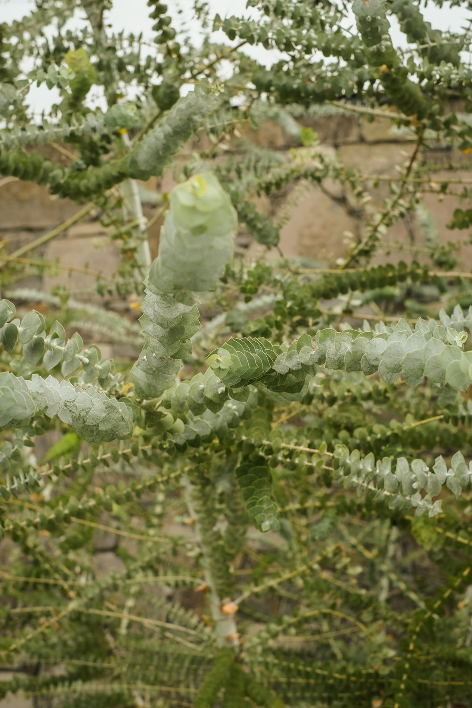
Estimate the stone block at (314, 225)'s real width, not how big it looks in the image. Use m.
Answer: 0.29 m, roughly.
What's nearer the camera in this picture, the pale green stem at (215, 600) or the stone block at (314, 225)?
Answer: The closer one is the pale green stem.
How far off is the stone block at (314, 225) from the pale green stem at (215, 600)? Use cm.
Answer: About 168 cm, straight-line.
